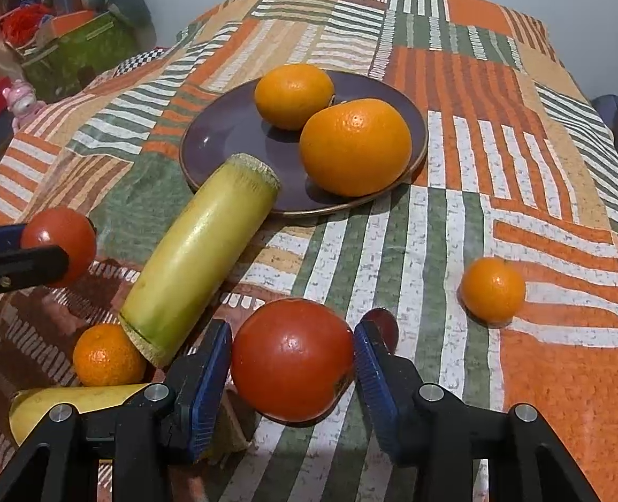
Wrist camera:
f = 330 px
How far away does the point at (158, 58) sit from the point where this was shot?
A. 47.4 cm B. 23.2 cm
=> A.
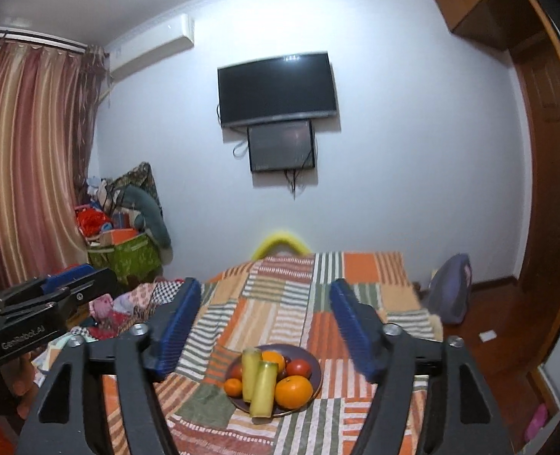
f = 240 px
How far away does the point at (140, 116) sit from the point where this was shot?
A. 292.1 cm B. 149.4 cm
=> B.
